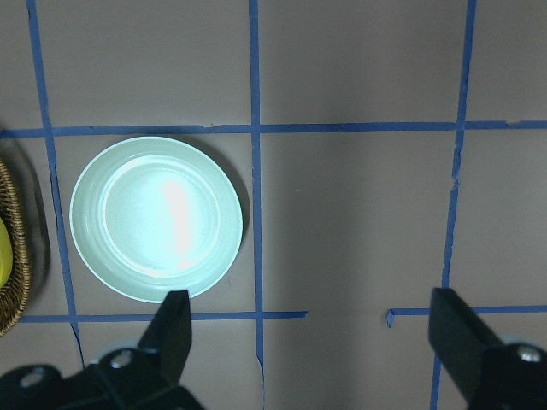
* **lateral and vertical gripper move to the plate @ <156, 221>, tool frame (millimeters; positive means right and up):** (-167, -50)
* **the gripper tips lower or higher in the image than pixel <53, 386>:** higher
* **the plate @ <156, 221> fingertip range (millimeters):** 361
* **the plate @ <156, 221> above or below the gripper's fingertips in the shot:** above
